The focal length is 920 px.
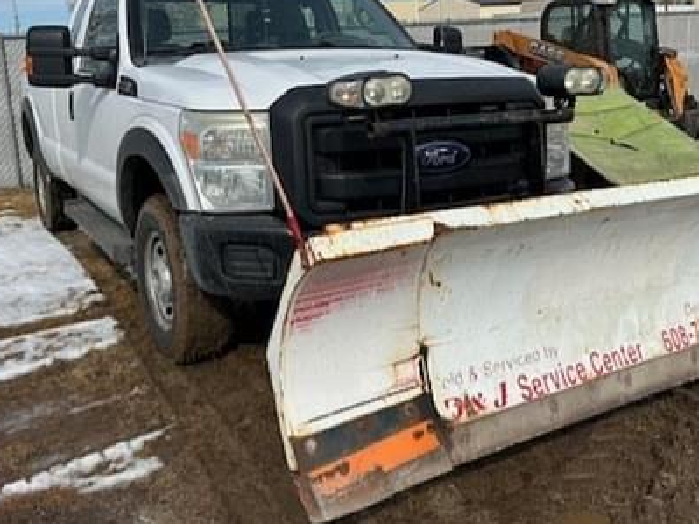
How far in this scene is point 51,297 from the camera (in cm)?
665

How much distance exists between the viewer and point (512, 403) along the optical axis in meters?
3.63

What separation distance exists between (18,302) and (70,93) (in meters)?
1.52

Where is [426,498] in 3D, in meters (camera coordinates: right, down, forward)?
(0.30, 0.92, 3.63)

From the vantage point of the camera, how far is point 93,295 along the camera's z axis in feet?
21.8

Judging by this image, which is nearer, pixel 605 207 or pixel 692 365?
pixel 605 207

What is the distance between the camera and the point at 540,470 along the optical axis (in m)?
3.82

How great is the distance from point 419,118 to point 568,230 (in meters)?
0.81

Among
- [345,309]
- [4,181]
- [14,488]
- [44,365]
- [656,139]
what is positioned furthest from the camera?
[4,181]

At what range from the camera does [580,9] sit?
539 inches

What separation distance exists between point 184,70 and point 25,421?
189 centimetres

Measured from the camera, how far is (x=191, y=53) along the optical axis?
5.05m

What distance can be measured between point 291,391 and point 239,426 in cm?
127

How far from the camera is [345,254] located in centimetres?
283

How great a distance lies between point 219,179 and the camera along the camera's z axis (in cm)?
406

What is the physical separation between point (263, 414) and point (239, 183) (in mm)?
1137

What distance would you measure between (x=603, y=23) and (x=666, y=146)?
20.2ft

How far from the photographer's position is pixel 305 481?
10.1ft

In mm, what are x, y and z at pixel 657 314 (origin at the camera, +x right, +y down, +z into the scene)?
(1412, 240, 4212)

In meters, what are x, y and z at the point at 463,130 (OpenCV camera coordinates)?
(0.50, -0.58, 4.05)

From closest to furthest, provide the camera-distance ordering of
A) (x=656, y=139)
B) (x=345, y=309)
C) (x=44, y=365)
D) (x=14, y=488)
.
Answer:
(x=345, y=309), (x=14, y=488), (x=44, y=365), (x=656, y=139)

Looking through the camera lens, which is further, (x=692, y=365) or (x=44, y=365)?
(x=44, y=365)
